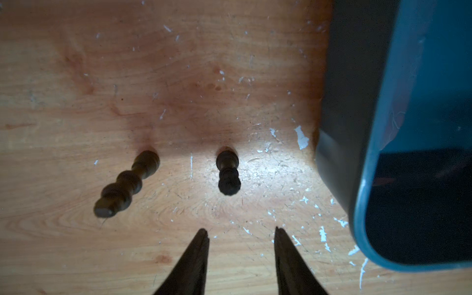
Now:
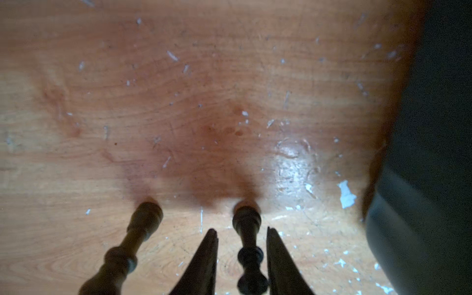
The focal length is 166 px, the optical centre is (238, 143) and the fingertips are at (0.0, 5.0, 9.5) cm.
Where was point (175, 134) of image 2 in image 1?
[169, 90]
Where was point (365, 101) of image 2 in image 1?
[306, 62]
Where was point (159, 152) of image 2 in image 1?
[157, 105]
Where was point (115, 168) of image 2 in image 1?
[120, 120]
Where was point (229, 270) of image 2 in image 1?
[216, 213]
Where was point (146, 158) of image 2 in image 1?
[146, 111]
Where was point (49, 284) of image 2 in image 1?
[55, 239]
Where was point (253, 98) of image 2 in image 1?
[227, 60]
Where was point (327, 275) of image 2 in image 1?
[295, 212]
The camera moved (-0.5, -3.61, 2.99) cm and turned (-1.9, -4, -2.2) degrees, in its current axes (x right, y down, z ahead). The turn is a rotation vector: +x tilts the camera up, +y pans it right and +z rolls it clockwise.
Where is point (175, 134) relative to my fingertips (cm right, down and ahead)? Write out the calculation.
Match in image 1: (169, 90)
Lens distortion: small
Without the rotation = (169, 90) rotated by (1.9, 4, 2.2) degrees = (184, 83)
Shift in y = 83 - 134 = -51 px
Pixels from centre = 83 - 143 = -60 px
Depth = (focal length · move down - pixels from centre · move ahead) / shift = (166 · (-3.61) - (-60) · 2.99) / (-51) = (-599.26 - (-179.4)) / (-51) = -419.86 / (-51) = 8.2 cm
Right of the camera = (x - centre x) · depth / focal length = (175 - 238) · 8.2 / 166 = -3.1 cm
Down from the camera = (y - centre y) · depth / focal length = (134 - 143) · 8.2 / 166 = -0.4 cm
Offset = (right, down, depth) - fingertips = (-3.1, -0.4, 8.2) - (0.0, 5.0, 9.5) = (-3.1, -5.4, -1.3) cm
Between the fingers? no
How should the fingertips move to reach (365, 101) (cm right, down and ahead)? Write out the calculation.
Match in image 1: (306, 62)
Lens distortion: small, but non-square pixels can throw off triangulation
Estimated depth ≈ 8.2 cm
Right of the camera ≈ 6.3 cm
Down from the camera ≈ -1.9 cm
Offset = (right, down, depth) - fingertips = (6.3, -1.9, 8.2) - (0.0, 5.0, 9.5) = (6.3, -6.9, -1.3) cm
Between the fingers? no
